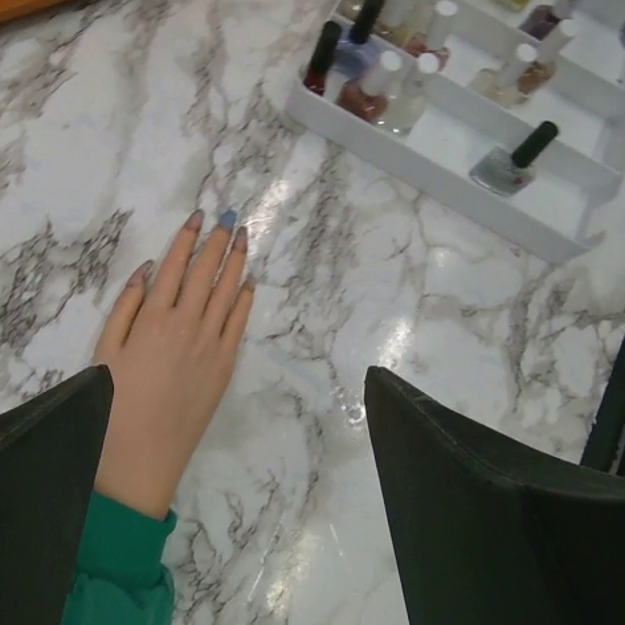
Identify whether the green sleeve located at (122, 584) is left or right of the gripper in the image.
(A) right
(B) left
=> (B) left
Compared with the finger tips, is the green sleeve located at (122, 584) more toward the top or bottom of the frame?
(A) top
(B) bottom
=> (B) bottom
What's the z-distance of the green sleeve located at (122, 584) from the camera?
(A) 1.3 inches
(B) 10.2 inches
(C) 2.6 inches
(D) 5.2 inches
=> (B) 10.2 inches
